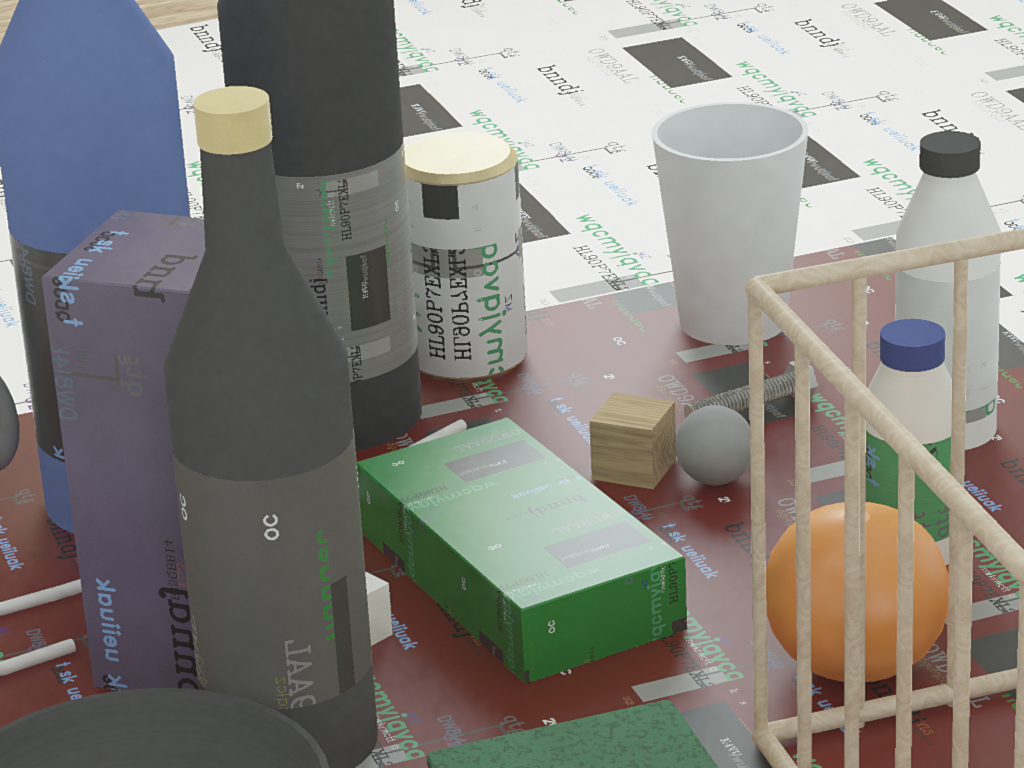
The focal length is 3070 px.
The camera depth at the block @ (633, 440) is 1.53 m.
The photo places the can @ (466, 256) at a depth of 1.62 m.
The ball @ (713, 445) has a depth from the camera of 1.52 m.
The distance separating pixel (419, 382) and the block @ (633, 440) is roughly 0.14 m.
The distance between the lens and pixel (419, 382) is 1.62 m.
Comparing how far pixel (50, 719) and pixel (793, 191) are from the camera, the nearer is pixel (50, 719).
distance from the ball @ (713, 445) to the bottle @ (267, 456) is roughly 0.34 m
